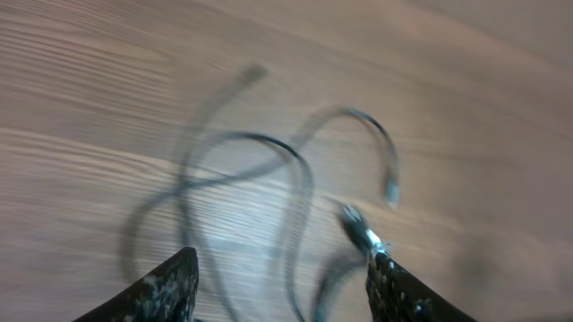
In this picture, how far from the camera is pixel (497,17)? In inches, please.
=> Approx. 22.2in.
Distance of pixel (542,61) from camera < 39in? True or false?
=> True.
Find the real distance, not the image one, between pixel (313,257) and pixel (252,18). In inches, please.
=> Approx. 12.3in.
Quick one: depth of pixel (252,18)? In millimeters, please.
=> Approx. 385mm.
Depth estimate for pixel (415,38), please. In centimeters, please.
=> Approx. 48.1cm.
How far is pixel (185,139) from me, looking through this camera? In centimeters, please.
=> Approx. 31.2cm.
